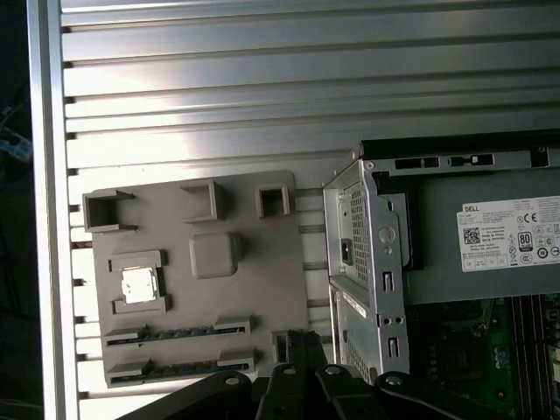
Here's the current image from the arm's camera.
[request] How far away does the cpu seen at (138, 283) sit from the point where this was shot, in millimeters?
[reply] 351 millimeters
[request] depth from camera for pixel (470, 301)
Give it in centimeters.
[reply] 34.2 centimeters
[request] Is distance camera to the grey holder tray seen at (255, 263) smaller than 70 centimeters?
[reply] Yes
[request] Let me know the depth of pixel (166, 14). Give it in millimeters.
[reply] 380 millimeters
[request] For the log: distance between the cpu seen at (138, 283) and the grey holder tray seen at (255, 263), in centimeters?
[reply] 12.0 centimeters
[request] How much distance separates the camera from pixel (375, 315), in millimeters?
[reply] 200 millimeters
